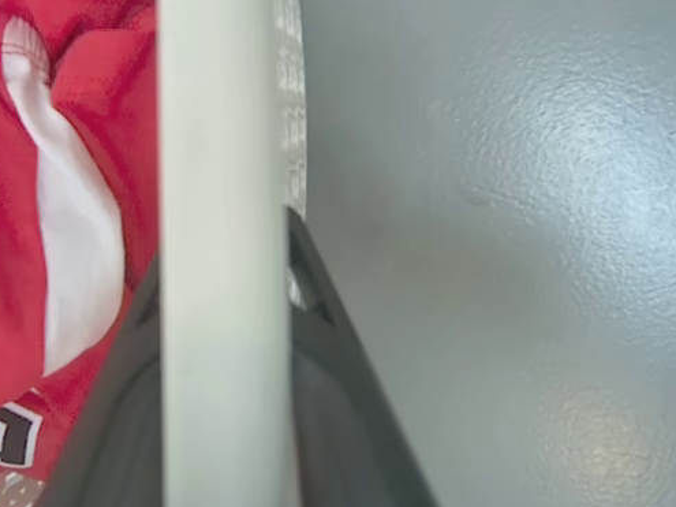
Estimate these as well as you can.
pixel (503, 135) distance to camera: 199 millimetres
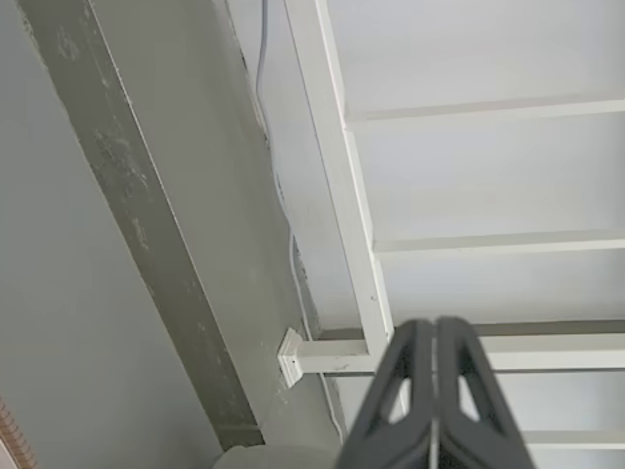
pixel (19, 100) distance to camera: 696 millimetres
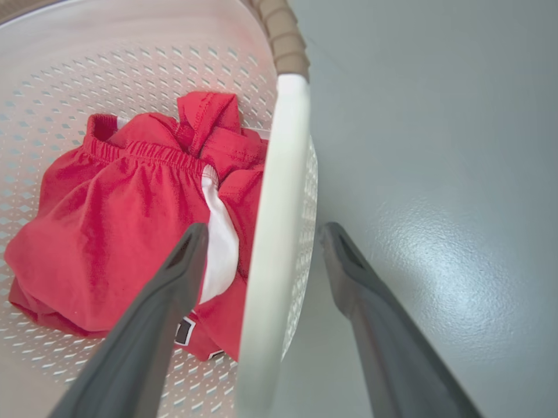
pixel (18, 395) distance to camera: 145 millimetres
